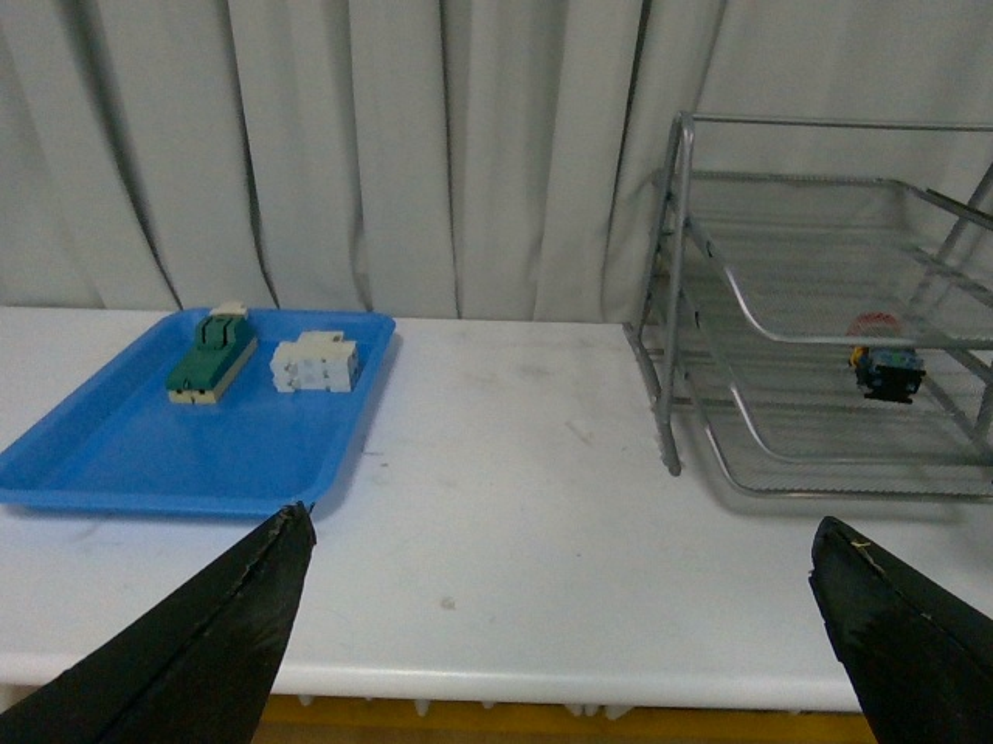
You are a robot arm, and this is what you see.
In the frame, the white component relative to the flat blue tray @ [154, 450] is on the right.
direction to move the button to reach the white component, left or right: left
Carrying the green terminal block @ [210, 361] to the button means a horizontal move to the right in the frame.
